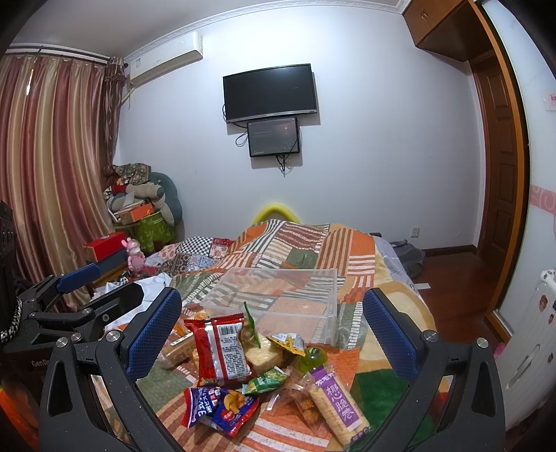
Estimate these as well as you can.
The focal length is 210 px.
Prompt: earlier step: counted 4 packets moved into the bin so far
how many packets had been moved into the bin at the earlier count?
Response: 4 packets

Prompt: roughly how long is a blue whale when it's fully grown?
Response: a fully grown blue whale is usually around 25 to 30 metres long.

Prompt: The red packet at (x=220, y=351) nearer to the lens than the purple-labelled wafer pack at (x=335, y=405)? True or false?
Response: False

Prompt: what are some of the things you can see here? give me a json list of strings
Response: ["curtains", "wall-mounted air conditioner", "wall-mounted screen", "clear plastic bin", "snack packets", "patterned bedding", "wooden door"]

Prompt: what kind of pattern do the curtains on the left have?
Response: the curtains have vertical stripes in brownish and beige tones.

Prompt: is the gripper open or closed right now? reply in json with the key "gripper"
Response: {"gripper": "open"}

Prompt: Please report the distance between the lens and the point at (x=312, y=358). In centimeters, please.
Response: 28.2 centimetres

